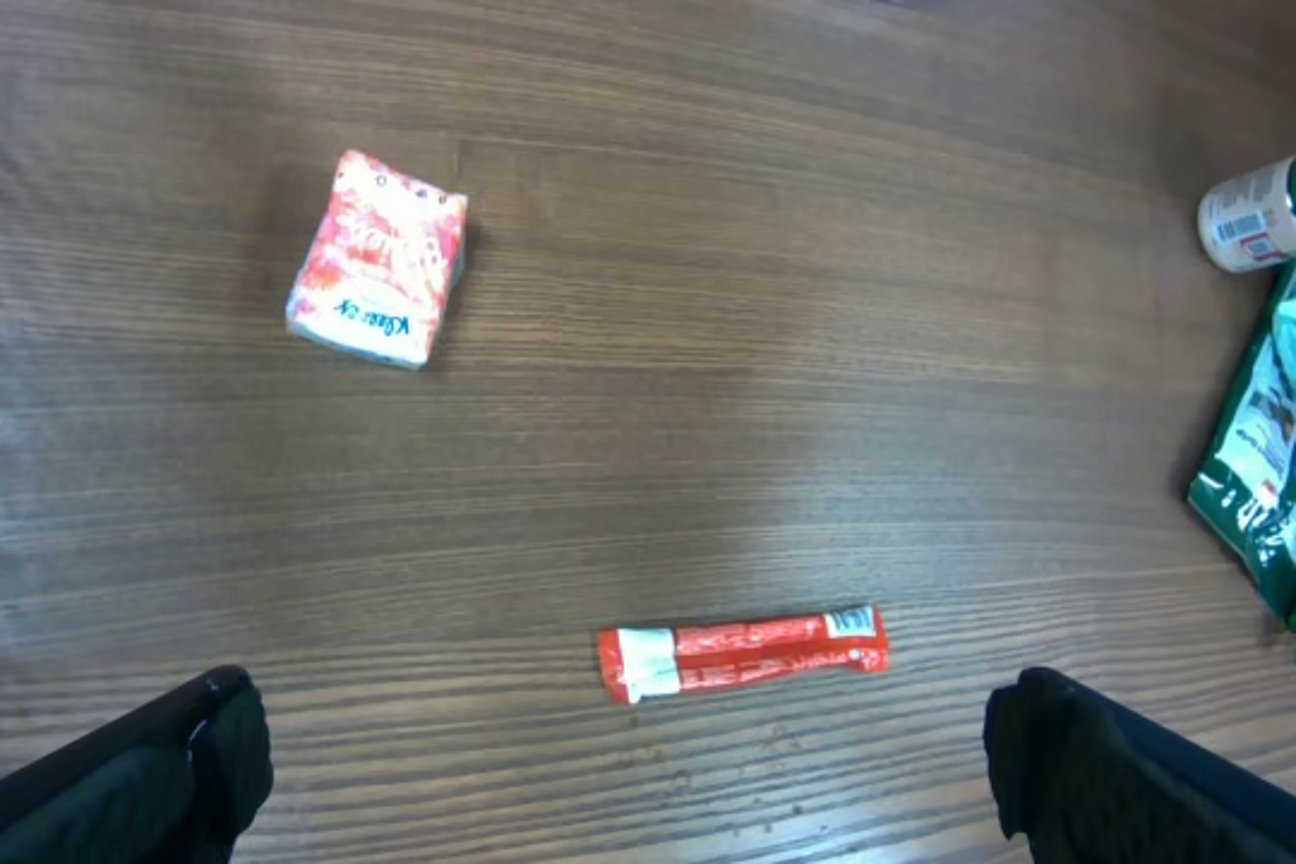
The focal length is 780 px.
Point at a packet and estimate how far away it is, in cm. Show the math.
Location: (380, 272)
Opposite edges: (350, 350), (413, 179)
Size in the image = √((413 − 350)² + (350 − 179)²) = 182 px
True size ≈ 7.4 cm
Depth = focal length × true size / size in the image = 780 × 7.4 / 182 = 31.7 cm
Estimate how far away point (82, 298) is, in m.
0.288
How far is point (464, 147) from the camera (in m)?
0.352
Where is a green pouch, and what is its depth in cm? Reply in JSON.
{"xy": [1266, 490], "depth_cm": 52.4}
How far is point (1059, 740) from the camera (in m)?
0.085
